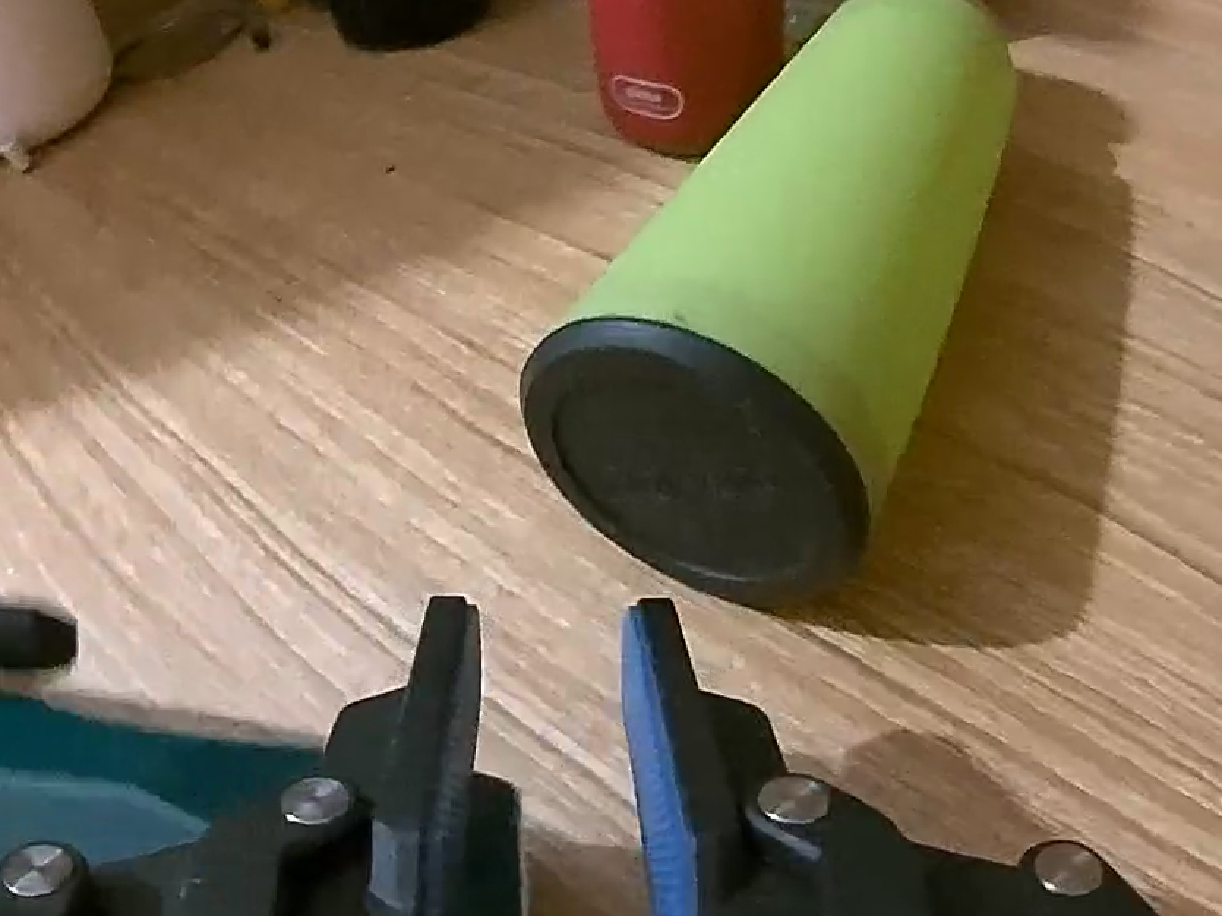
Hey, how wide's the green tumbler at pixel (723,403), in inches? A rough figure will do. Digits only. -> 2
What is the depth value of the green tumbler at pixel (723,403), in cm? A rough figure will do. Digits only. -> 13
